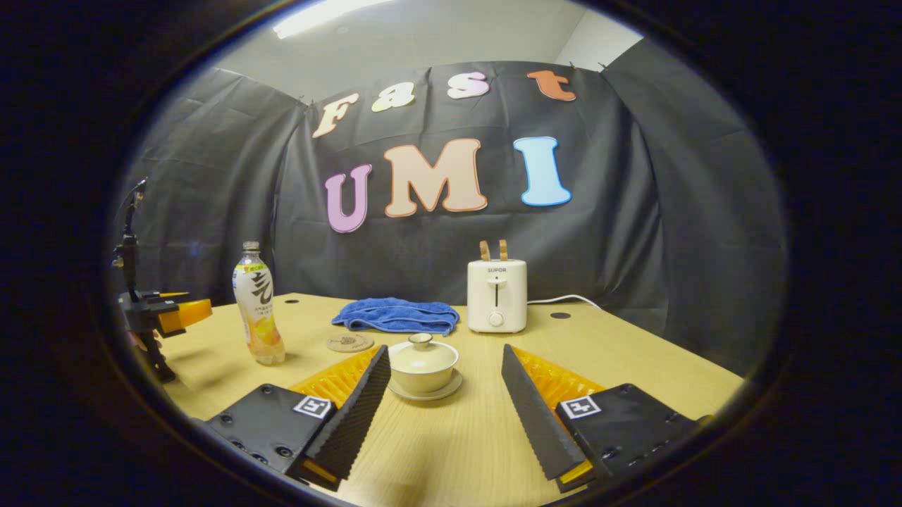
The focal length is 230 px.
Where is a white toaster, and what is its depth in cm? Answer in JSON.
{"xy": [496, 277], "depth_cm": 45.3}
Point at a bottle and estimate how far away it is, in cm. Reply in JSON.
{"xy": [268, 346], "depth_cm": 23.1}
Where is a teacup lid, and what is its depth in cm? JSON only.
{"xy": [424, 356], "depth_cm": 22.4}
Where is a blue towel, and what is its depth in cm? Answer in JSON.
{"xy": [386, 314], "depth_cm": 51.5}
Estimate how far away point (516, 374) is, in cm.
11.1
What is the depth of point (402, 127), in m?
0.82
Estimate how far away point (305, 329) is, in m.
0.43
